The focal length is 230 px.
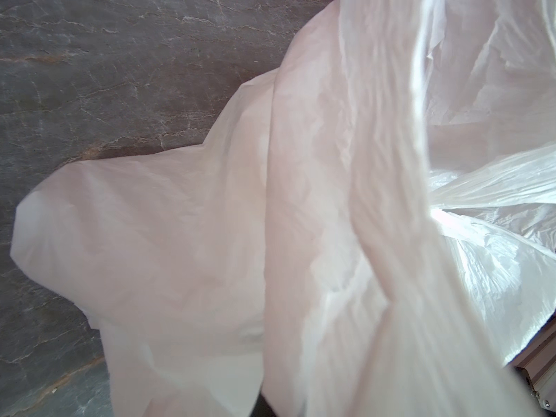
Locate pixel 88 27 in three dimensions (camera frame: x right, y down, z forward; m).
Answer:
(-0.206, -0.185, 0.267)

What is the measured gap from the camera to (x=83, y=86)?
0.817ft

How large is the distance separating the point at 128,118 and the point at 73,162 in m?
0.07

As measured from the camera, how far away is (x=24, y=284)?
0.640ft

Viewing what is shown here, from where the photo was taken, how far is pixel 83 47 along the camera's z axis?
0.850ft

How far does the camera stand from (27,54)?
23.9 cm

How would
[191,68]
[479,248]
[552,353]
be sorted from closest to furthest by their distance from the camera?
1. [479,248]
2. [191,68]
3. [552,353]

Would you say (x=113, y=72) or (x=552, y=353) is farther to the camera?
(x=552, y=353)

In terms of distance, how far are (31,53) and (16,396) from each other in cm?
27.8

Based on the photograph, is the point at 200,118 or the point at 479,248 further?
the point at 200,118

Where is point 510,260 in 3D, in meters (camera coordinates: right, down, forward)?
(0.120, 0.025, 0.114)

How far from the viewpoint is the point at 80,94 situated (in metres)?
0.25

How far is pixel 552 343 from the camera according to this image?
0.43m

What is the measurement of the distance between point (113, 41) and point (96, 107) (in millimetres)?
83

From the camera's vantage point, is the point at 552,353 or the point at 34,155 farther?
the point at 552,353

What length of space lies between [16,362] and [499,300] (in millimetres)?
317

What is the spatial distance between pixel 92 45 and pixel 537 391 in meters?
0.79

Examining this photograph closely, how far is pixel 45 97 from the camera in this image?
0.23 meters

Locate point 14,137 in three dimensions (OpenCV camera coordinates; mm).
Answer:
(-230, -58, 218)

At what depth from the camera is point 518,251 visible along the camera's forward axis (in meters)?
0.11

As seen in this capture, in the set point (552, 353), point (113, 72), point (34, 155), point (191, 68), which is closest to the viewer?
point (34, 155)

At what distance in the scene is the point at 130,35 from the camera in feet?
0.93

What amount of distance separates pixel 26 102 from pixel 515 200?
0.37m
